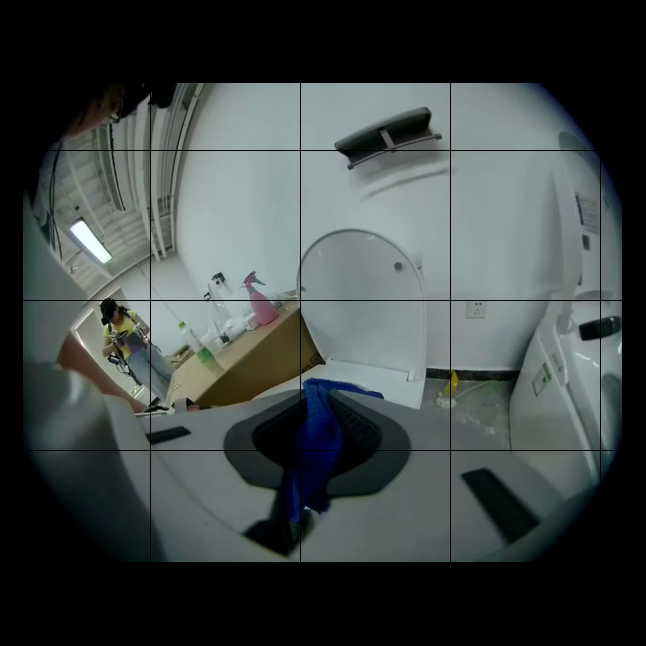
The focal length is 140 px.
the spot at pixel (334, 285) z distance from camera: 36 centimetres
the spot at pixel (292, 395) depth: 9 centimetres
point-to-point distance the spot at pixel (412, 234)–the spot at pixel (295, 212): 51 centimetres
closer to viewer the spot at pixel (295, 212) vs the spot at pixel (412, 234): The spot at pixel (412, 234)
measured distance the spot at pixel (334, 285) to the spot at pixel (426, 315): 22 centimetres
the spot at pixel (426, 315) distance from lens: 25 centimetres
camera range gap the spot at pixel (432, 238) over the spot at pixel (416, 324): 9 centimetres
